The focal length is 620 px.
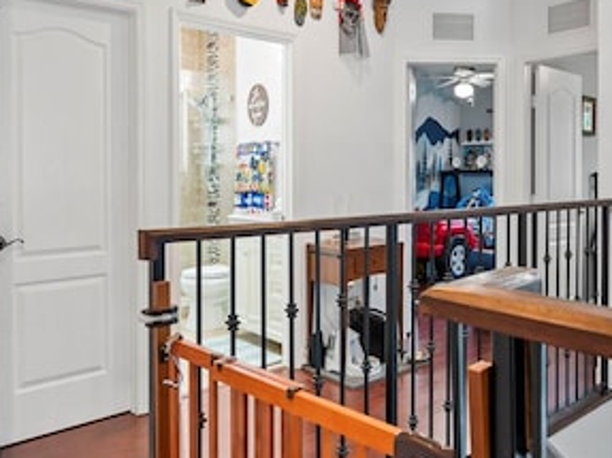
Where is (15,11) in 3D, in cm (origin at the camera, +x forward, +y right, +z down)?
(289, -129, -99)

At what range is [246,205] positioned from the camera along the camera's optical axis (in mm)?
4602

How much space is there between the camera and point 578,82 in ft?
15.1

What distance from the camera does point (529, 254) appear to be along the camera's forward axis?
3422mm

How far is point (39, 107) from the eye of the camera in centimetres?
299

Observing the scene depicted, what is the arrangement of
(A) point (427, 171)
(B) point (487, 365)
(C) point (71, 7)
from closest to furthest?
(B) point (487, 365) → (C) point (71, 7) → (A) point (427, 171)

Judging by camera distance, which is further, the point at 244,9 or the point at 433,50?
the point at 433,50

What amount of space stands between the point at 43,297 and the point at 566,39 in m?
3.53

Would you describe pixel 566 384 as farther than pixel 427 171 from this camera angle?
No

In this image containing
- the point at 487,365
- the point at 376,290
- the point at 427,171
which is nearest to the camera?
the point at 487,365

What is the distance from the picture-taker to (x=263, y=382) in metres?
1.31

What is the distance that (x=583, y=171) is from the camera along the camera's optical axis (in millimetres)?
5351

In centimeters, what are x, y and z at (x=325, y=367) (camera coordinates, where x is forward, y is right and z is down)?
(393, 14, 85)

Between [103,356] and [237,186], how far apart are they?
5.88 ft

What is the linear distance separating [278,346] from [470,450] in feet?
11.5

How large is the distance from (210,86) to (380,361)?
91.1 inches

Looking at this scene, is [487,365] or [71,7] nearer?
[487,365]

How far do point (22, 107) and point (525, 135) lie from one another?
3.17 metres

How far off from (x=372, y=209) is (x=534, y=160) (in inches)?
47.4

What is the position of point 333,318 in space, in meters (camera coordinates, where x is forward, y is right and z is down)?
(4.00, 0.20, 0.56)

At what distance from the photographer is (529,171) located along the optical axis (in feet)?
14.0

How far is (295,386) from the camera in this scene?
4.17 feet

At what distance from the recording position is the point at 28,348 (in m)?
3.01
